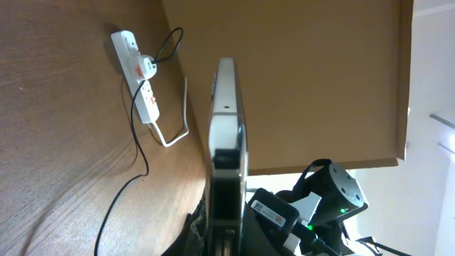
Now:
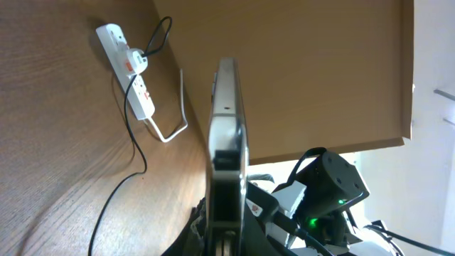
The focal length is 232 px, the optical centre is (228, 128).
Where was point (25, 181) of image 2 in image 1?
[37, 173]
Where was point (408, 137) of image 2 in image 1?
[402, 158]
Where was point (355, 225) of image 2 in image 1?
[348, 237]
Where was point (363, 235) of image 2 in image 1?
[355, 247]
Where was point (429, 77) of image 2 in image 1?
[425, 101]
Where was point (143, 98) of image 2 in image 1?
[149, 102]
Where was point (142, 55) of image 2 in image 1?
[152, 61]
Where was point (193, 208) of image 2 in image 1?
[188, 214]
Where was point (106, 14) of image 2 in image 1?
[121, 21]
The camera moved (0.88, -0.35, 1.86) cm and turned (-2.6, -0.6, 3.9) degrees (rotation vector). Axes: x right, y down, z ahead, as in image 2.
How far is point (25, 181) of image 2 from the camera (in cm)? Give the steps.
Same point in image 1: (37, 173)
Lens distortion: small
Without the rotation = (37, 173) rotated by (2.6, 0.6, -3.9) degrees = (46, 174)
Shift in x = 46 - 25 = 21 px
Pixels from centre = 46 - 228 = -182 px
Depth = (focal length * move right - pixels from centre * move ahead) / shift = (232 * 0.88 - (-182) * 1.86) / 21 = (204.16 - (-338.52)) / 21 = 542.68 / 21 = 25.8 cm
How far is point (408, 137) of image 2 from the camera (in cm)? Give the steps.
Same point in image 1: (402, 158)
Lens distortion: small
Without the rotation = (402, 158) rotated by (2.6, 0.6, -3.9) degrees = (406, 136)
Shift in x = 406 - 408 = -2 px, too small to triangulate
Depth by eye: about 86.9 cm
